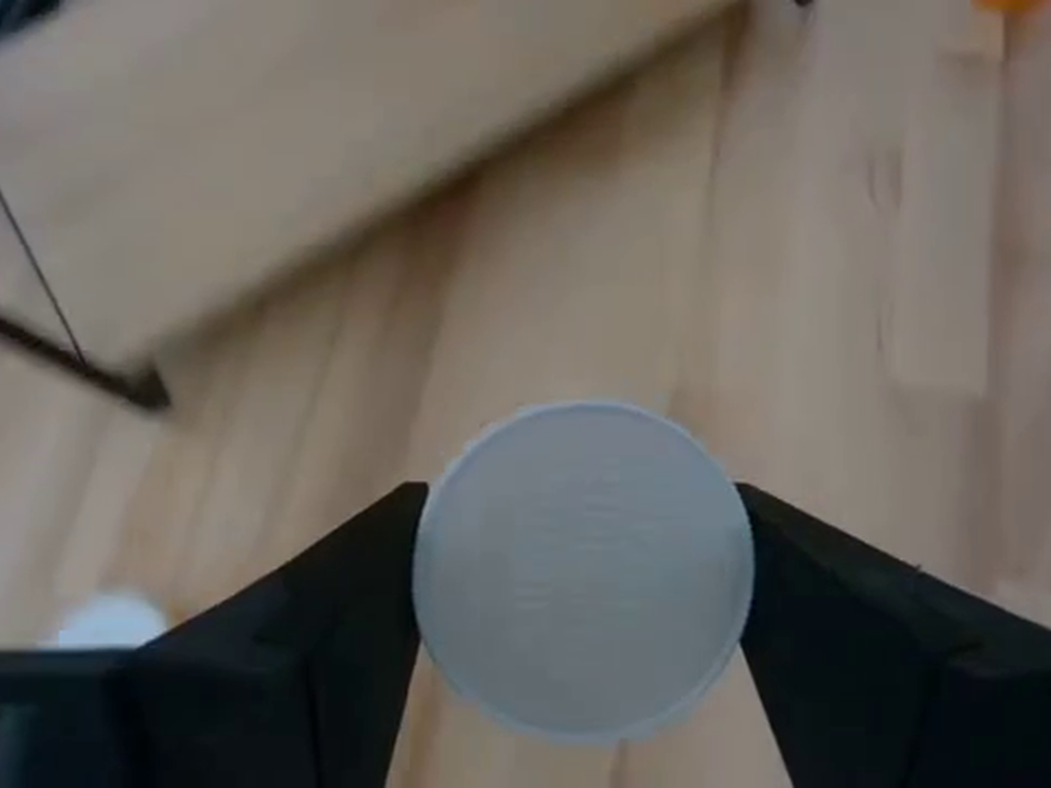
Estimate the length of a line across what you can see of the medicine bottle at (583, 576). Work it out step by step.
True size: about 4.4 cm
Endpoints: (583, 403), (583, 740)
Size in pixels = 740 - 403 = 337 px
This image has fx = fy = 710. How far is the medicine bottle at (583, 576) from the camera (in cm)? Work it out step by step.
Depth = focal length * true size / size in pixels = 710 * 4.4 / 337 = 9.3 cm
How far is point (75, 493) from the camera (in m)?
0.322
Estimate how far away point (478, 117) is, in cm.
31.6
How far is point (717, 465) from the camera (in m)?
0.094
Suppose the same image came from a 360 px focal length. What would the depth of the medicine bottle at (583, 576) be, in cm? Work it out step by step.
Depth = focal length * true size / size in pixels = 360 * 4.4 / 337 = 4.7 cm
